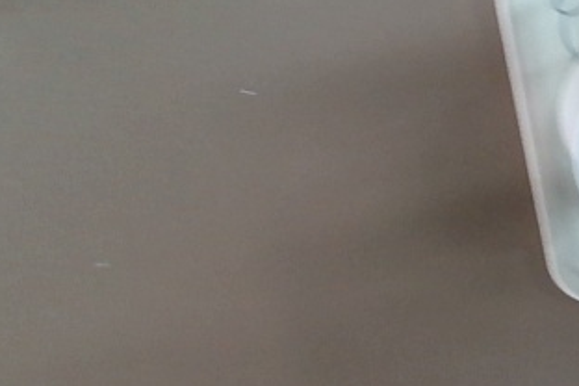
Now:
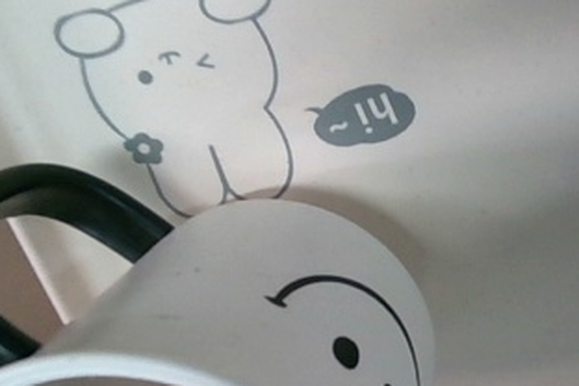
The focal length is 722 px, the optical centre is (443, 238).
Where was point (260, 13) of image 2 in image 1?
out of view
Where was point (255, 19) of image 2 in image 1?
out of view
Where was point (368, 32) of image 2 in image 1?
out of view
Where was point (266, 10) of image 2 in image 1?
out of view
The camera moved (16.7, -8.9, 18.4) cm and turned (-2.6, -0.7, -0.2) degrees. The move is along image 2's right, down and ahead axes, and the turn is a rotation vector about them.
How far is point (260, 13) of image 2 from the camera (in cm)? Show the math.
Same point in image 1: out of view, so can't triangulate
Depth ≈ 18.7 cm
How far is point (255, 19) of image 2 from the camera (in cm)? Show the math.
Same point in image 1: out of view, so can't triangulate
Depth ≈ 18.8 cm
